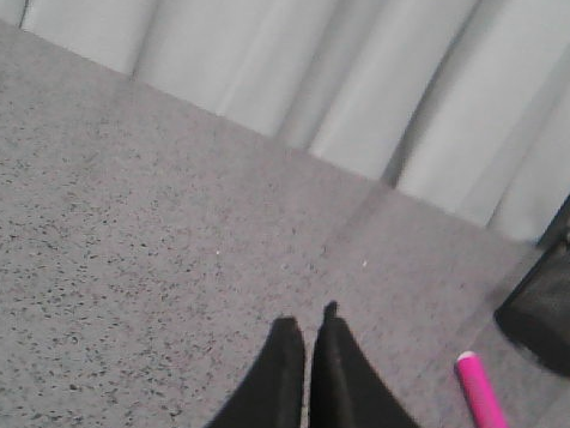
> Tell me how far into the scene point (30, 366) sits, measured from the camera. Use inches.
It's about 10.4 inches away.
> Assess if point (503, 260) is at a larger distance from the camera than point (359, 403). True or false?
true
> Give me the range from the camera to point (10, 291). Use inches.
Roughly 11.6 inches from the viewpoint.
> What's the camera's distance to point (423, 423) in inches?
Looks like 13.7 inches.
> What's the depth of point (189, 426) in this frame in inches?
Its depth is about 10.8 inches.
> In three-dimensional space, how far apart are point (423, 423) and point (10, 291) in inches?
Around 9.2 inches.
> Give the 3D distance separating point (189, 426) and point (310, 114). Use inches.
The distance is about 16.7 inches.
